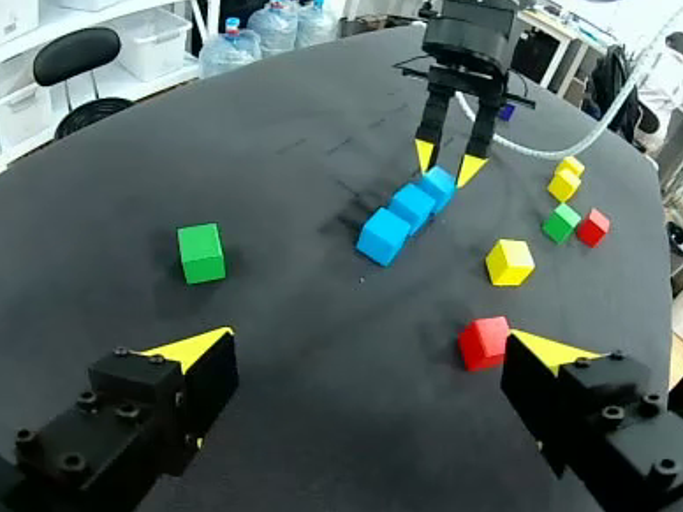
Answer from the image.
Which of these two is further from the camera: pixel column 675, row 247, pixel column 247, row 491?
Pixel column 675, row 247

Given pixel column 129, row 118 and pixel column 521, row 185, return the one closer to the camera.
Pixel column 129, row 118

the depth at pixel column 608, row 30?
1848 millimetres

how far away is pixel column 150, row 129 from pixel column 279, row 111
156 millimetres

